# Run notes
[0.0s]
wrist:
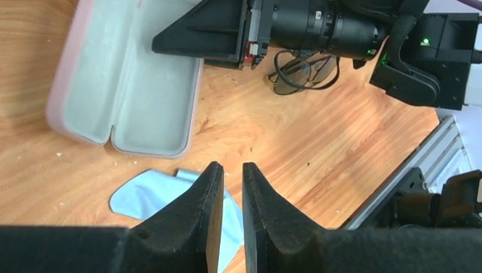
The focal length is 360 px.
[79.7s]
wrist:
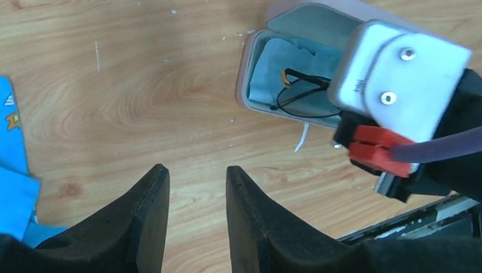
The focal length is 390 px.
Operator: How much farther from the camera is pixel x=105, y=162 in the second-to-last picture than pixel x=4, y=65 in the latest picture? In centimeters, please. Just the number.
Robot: 6
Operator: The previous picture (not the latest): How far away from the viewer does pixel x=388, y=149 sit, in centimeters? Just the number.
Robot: 59
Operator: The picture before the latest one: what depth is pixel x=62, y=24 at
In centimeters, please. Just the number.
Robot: 30
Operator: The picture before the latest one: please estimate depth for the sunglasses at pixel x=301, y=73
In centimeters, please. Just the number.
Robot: 47
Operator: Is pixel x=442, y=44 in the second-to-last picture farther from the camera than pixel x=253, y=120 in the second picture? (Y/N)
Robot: N
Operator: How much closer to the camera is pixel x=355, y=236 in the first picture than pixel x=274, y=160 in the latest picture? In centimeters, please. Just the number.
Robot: 32
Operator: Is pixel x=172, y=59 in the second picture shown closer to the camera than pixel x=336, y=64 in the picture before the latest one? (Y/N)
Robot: Y
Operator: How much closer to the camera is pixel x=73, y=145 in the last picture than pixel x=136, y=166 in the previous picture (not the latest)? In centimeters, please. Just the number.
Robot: 5
